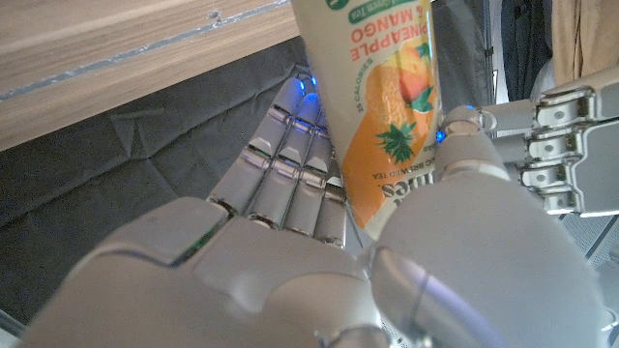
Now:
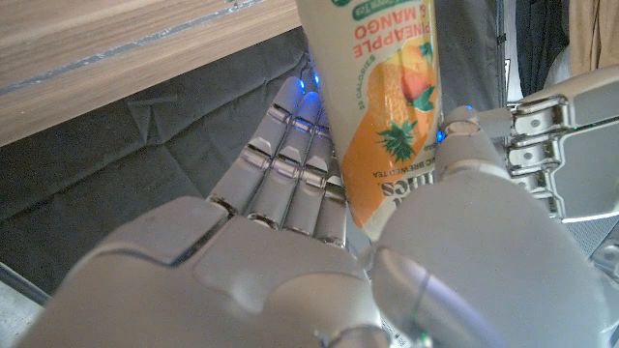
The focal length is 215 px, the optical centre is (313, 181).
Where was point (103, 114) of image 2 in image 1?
[83, 128]
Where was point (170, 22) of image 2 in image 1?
[148, 39]
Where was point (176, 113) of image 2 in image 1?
[162, 126]
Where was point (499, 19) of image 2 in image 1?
[486, 34]
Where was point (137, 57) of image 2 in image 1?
[115, 73]
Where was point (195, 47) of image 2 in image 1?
[180, 62]
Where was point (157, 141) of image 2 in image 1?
[141, 155]
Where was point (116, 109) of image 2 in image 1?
[98, 123]
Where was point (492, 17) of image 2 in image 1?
[480, 32]
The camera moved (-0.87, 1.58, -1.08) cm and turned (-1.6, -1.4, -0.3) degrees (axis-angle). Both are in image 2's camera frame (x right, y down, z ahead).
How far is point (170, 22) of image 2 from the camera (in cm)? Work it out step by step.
Same point in image 1: (148, 39)
Lens distortion: small, but non-square pixels can throw off triangulation
Estimated depth: about 22.0 cm
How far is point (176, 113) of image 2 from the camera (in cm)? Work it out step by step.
Same point in image 1: (162, 126)
Lens distortion: small
Without the rotation = (162, 126) rotated by (1.6, 1.4, 0.3) degrees = (169, 120)
Disparity in x = 169 - 176 = -7 px, too small to triangulate
Estimated depth: about 48.3 cm
